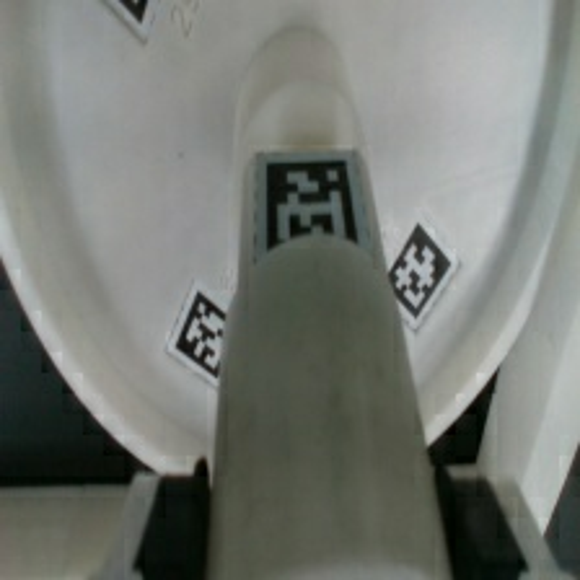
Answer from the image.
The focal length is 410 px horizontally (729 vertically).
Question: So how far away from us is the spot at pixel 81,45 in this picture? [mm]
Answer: Roughly 127 millimeters.

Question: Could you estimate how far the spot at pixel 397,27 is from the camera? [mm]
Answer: Roughly 132 millimeters.

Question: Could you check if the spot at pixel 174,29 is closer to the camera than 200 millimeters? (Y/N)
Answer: Y.

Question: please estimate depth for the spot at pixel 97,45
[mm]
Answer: Roughly 128 millimeters.

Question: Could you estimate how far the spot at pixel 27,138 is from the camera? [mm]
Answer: Roughly 133 millimeters.

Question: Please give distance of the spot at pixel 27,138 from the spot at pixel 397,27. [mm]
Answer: Roughly 122 millimeters.

